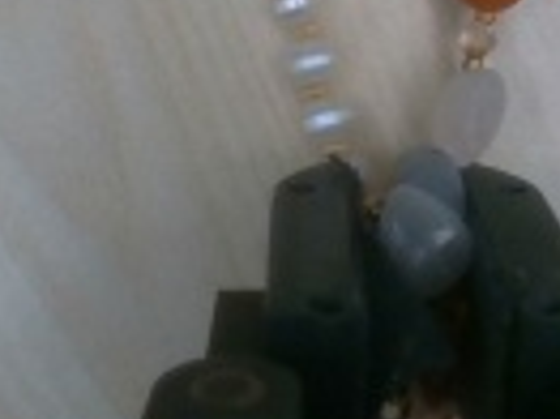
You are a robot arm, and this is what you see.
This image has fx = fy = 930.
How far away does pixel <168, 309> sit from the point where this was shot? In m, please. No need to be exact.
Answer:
0.12 m
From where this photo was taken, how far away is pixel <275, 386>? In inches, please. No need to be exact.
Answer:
3 in
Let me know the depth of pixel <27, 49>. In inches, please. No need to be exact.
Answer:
4 in
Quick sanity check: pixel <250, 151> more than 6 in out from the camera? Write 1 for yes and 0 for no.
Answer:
0
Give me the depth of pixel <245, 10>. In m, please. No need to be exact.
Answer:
0.11 m
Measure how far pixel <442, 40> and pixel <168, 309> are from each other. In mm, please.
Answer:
48 mm
